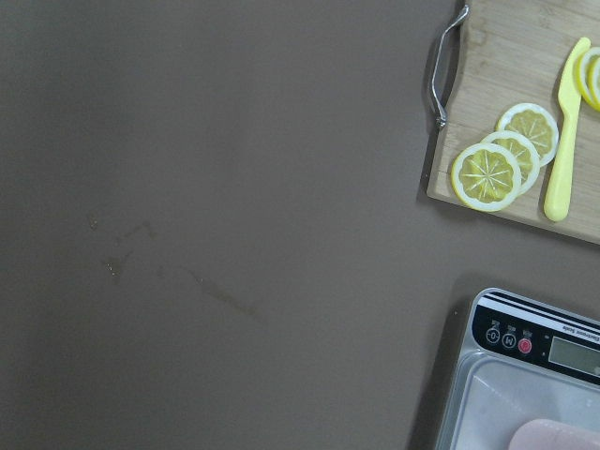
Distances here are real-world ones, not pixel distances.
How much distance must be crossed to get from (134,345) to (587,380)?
374mm

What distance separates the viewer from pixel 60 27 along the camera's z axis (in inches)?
14.09

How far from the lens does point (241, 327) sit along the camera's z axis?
13.95 inches

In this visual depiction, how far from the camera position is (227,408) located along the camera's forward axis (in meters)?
0.348

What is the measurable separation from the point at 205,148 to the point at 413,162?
0.180 metres

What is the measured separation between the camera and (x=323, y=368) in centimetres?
35.9

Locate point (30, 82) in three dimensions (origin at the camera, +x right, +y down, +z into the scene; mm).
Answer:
(-219, -117, 351)

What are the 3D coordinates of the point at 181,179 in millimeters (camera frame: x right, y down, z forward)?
(-98, -40, 359)

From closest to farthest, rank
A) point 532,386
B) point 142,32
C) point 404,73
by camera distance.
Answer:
point 532,386 < point 142,32 < point 404,73

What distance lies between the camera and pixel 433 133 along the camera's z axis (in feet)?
1.274

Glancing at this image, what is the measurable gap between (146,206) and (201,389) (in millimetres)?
153

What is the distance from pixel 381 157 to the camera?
381 millimetres

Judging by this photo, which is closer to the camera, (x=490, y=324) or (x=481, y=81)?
(x=490, y=324)

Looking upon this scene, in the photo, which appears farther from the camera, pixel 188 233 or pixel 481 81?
pixel 481 81

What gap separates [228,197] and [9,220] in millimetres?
170

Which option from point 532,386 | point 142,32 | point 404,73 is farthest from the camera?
point 404,73

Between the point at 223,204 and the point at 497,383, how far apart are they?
10.21 inches

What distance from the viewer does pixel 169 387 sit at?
1.128 feet

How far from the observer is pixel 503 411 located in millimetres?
337

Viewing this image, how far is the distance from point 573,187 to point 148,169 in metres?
0.365

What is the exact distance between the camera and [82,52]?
0.358 metres

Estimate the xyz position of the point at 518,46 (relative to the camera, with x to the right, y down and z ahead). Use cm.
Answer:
(19.5, -16.2, 38.8)

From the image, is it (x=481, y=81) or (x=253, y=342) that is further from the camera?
(x=481, y=81)
